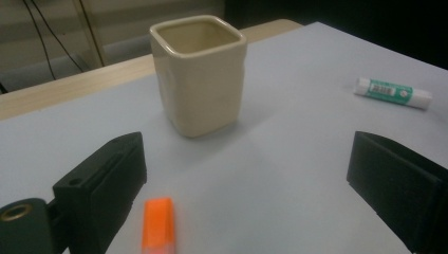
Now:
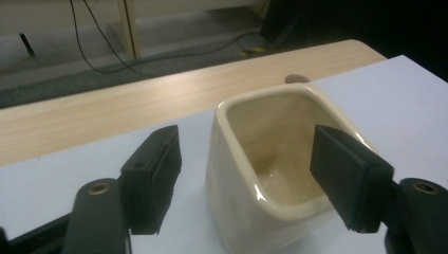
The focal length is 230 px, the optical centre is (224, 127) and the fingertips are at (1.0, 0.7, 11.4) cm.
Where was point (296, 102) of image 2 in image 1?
[206, 28]
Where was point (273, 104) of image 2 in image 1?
[191, 31]
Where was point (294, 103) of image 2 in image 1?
[205, 29]
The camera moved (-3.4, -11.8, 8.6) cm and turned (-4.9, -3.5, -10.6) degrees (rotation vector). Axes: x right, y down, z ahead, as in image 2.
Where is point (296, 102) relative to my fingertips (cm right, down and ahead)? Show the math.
In image 1: (206, 28)
Lens distortion: small
Without the rotation = (206, 28) rotated by (4.9, 3.5, 10.6) degrees = (241, 3)
Shift in y = 3 - 102 = -99 px
Pixels from centre = 3 - 127 = -124 px
Depth = (focal length · move down - pixels from centre · move ahead) / shift = (230 · (-11.8) - (-124) · 8.6) / (-99) = (-2714 - (-1066.4)) / (-99) = -1647.6 / (-99) = 16.6 cm
Right of the camera = (x - centre x) · depth / focal length = (296 - 224) · 16.6 / 230 = 5.2 cm
Down from the camera = (y - centre y) · depth / focal length = (102 - 127) · 16.6 / 230 = -1.8 cm
Offset = (right, down, depth) - fingertips = (5.2, -1.8, 16.6) - (1.0, 0.7, 11.4) = (4.2, -2.5, 5.2) cm
Between the fingers? no
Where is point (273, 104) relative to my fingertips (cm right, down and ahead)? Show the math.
In image 1: (191, 31)
Lens distortion: small
Without the rotation = (191, 31) rotated by (4.9, 3.5, 10.6) degrees = (225, 4)
Shift in y = 4 - 104 = -100 px
Pixels from centre = 4 - 127 = -123 px
Depth = (focal length · move down - pixels from centre · move ahead) / shift = (230 · (-11.8) - (-123) · 8.6) / (-100) = (-2714 - (-1057.8)) / (-100) = -1656.2 / (-100) = 16.6 cm
Right of the camera = (x - centre x) · depth / focal length = (273 - 224) · 16.6 / 230 = 3.5 cm
Down from the camera = (y - centre y) · depth / focal length = (104 - 127) · 16.6 / 230 = -1.7 cm
Offset = (right, down, depth) - fingertips = (3.5, -1.7, 16.6) - (1.0, 0.7, 11.4) = (2.5, -2.4, 5.2) cm
Between the fingers? no
